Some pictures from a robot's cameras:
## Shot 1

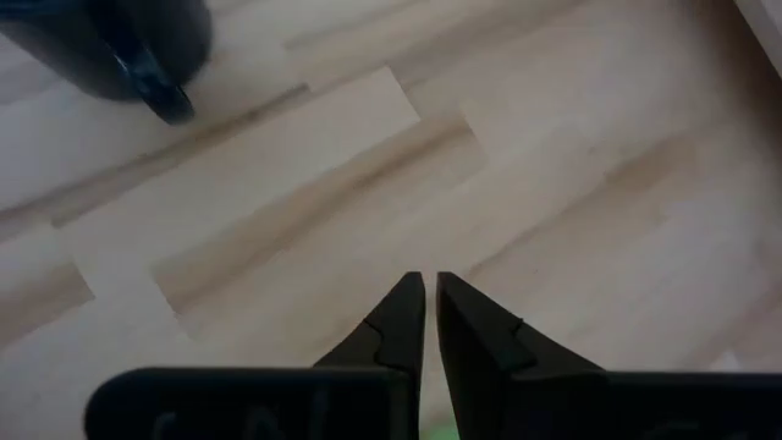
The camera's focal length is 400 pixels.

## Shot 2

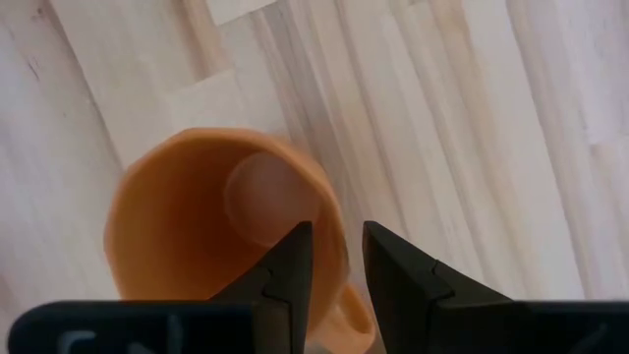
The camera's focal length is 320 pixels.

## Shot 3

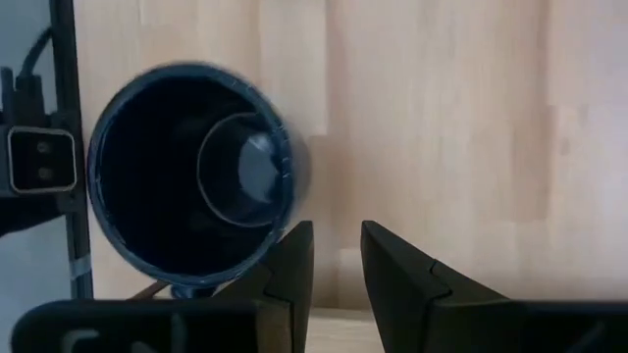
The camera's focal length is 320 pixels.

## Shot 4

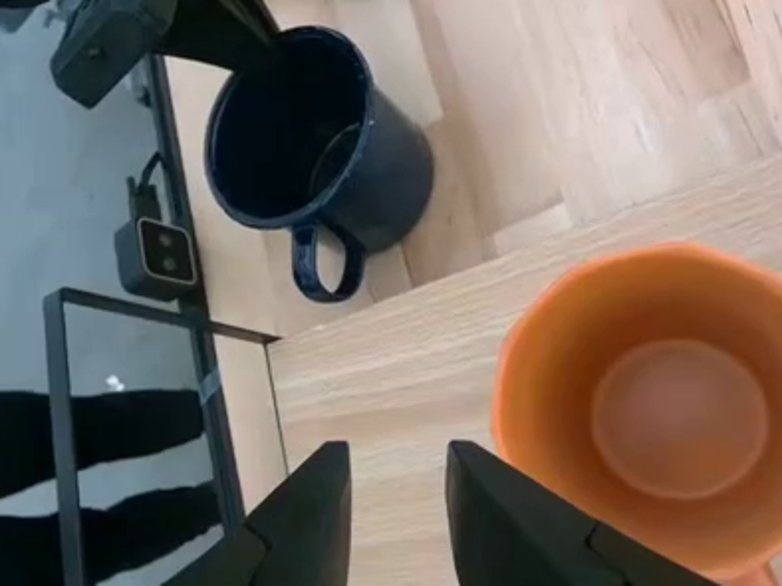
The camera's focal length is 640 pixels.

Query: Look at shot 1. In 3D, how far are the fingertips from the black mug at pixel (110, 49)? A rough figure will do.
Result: 16 centimetres
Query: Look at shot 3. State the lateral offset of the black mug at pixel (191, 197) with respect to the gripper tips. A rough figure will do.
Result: 9 centimetres left
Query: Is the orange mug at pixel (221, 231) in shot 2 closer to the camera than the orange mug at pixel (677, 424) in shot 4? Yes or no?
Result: yes
